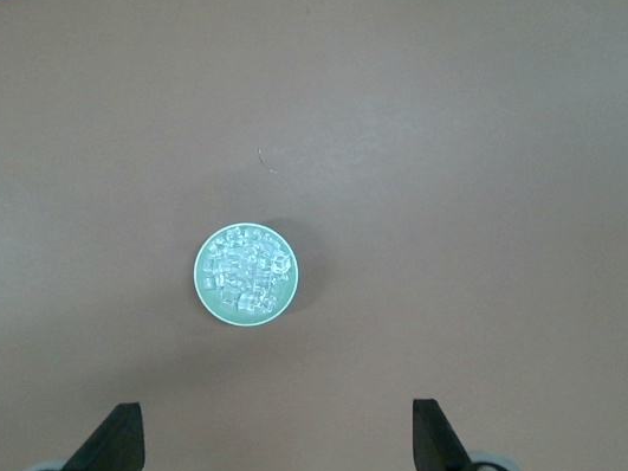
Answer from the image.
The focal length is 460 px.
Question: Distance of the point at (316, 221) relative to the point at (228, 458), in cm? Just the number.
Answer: 36.6

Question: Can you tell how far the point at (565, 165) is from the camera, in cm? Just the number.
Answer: 65.3

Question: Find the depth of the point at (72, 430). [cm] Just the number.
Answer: 64.1

